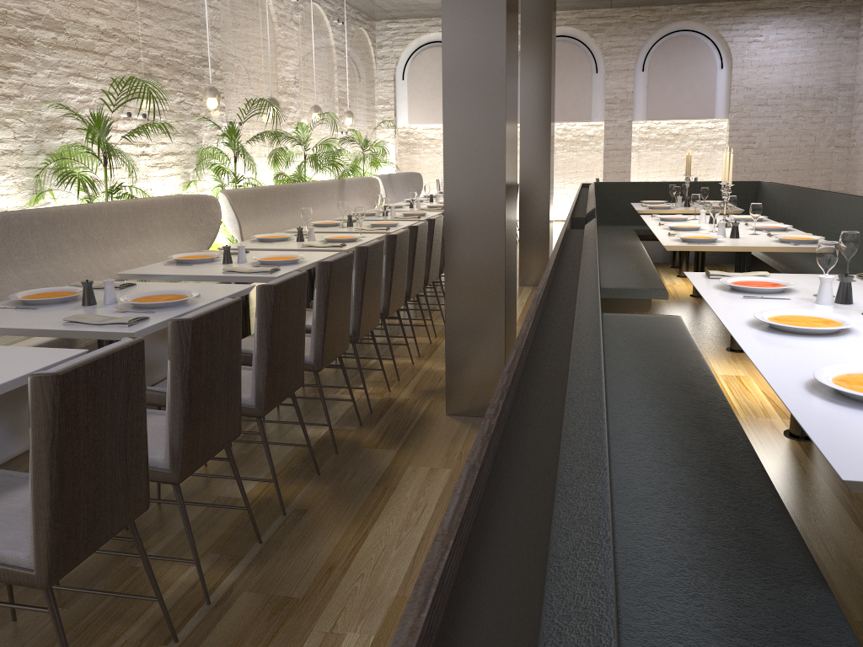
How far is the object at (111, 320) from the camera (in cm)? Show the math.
Endpoints: (63, 318), (148, 318)
Physical size ≈ 32.1 cm
Apparent size = 148 - 63 = 85 px
Focal length ≈ 750 px
Distance = focal length * physical size / apparent size = 750 * 32.1 / 85 = 283.2 cm
